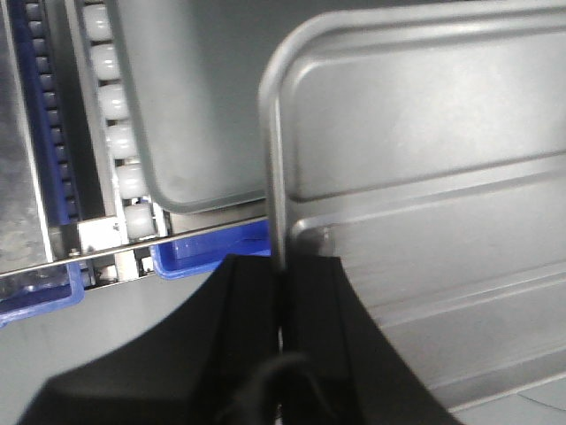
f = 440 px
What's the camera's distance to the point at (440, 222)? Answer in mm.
About 150 millimetres
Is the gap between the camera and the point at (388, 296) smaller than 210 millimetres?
Yes
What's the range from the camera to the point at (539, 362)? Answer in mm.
About 181 millimetres
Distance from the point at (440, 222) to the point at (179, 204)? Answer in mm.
About 249 millimetres
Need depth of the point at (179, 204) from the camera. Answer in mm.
About 360 millimetres
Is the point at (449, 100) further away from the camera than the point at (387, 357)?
Yes
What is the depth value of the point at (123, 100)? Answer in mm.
About 351 millimetres
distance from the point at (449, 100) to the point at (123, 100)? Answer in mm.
About 281 millimetres
